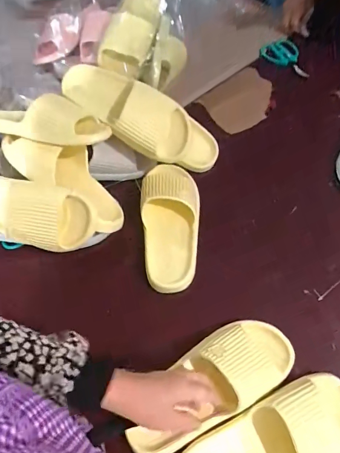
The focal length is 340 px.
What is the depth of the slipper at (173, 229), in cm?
59.4
